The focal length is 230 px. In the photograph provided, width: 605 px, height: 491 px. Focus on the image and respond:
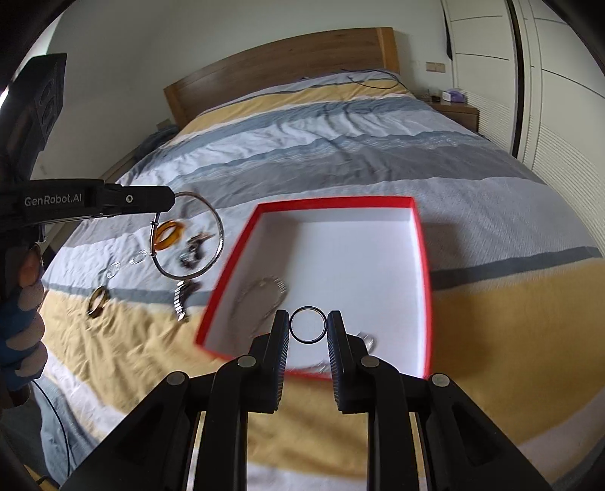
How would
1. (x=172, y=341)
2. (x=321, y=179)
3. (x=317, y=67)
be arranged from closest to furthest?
(x=172, y=341) → (x=321, y=179) → (x=317, y=67)

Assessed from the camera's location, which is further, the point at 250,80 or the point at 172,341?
the point at 250,80

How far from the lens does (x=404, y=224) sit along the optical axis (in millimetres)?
272

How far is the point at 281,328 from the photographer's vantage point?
0.330 ft

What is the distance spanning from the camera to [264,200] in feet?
1.253

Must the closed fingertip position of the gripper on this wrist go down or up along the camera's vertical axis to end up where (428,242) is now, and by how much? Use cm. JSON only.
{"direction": "up", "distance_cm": 5.4}

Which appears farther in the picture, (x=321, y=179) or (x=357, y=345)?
(x=321, y=179)

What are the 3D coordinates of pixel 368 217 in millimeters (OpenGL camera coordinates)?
(76, 51, -285)

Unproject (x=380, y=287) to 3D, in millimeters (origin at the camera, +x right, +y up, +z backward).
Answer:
(74, -30, -228)

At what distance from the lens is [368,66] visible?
3.906 feet

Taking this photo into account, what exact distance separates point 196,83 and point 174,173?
1.322 m

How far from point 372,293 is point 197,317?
0.663ft

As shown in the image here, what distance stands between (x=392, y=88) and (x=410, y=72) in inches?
23.61

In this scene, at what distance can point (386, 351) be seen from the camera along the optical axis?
184mm

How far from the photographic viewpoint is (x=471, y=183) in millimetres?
300

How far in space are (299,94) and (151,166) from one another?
947 mm

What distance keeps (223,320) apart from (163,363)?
0.099 metres

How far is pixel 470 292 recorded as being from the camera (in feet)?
0.626

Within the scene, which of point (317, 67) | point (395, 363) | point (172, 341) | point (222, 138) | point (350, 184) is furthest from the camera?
point (317, 67)

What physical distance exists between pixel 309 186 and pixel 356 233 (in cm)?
14.1

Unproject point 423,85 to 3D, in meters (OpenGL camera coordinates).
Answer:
(0.897, 1.336, -1.274)

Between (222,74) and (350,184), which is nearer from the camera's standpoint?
(350,184)

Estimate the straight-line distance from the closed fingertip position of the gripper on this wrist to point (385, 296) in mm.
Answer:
118

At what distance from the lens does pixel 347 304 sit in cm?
22.6

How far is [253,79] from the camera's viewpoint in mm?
1314

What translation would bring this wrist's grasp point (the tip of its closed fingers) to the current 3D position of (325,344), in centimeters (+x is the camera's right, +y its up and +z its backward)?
(1.5, -4.4, -7.5)

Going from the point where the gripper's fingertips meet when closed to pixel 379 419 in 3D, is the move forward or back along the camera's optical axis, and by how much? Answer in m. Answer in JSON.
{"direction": "back", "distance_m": 0.079}
